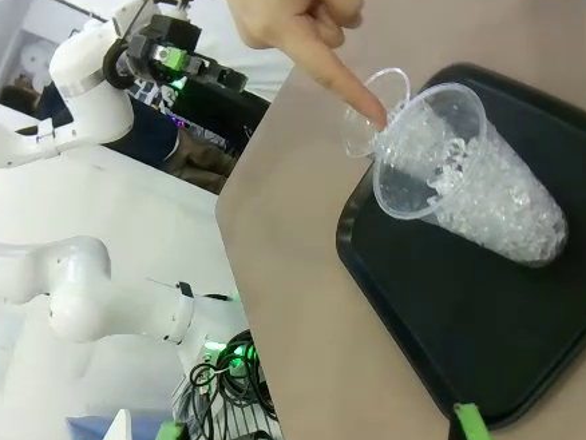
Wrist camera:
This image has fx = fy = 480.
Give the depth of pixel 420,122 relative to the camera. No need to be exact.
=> 13 inches or so.
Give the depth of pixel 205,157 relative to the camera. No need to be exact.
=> 90 inches or so.
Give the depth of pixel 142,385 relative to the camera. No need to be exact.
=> 92 inches or so.
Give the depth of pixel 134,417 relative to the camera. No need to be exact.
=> 94 inches or so.
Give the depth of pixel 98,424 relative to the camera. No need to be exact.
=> 82 inches or so.
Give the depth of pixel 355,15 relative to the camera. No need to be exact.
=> 12 inches or so.
